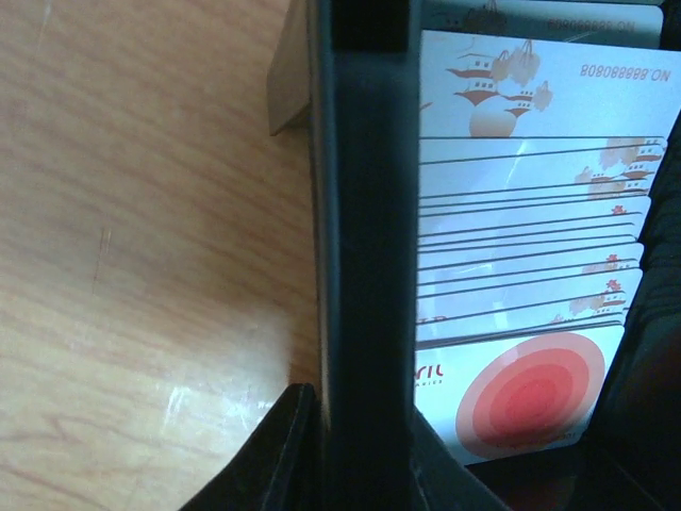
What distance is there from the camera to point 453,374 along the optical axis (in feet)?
0.413

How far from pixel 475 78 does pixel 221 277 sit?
3.30 inches

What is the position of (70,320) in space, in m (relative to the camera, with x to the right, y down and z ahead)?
(-0.070, 0.017, 0.108)

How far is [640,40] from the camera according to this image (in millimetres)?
110

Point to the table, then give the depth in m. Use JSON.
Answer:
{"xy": [138, 266], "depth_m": 0.109}

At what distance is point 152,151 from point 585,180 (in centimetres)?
11.8

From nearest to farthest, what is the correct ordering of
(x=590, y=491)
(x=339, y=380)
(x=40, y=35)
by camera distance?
1. (x=339, y=380)
2. (x=40, y=35)
3. (x=590, y=491)

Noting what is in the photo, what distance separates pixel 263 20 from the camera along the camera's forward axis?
103 millimetres

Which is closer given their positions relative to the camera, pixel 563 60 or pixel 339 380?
pixel 339 380

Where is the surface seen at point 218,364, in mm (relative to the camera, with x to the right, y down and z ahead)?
(-34, 31, 120)

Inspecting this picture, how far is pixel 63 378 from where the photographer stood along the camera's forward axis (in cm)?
11.1

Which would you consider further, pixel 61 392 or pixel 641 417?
pixel 641 417

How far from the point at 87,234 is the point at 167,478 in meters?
0.076

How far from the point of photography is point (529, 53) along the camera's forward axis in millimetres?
104

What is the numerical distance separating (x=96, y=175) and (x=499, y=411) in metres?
0.136

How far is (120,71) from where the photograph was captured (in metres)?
0.098

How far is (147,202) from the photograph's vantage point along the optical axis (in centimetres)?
10.6

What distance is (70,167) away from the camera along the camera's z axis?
10.0 centimetres

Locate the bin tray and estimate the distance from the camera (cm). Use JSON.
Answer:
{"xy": [362, 213], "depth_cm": 4.4}
